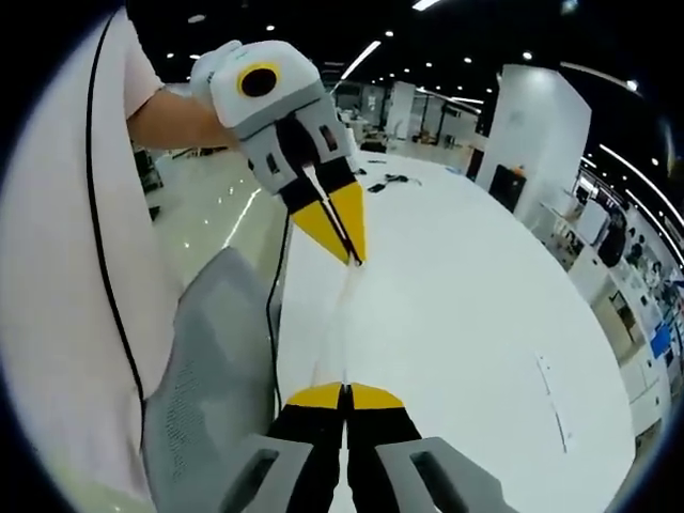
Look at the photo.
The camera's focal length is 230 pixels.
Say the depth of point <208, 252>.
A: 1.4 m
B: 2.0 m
B
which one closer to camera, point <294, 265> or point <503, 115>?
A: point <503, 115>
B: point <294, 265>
B
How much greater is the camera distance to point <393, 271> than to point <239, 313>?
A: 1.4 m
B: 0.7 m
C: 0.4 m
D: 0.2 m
D
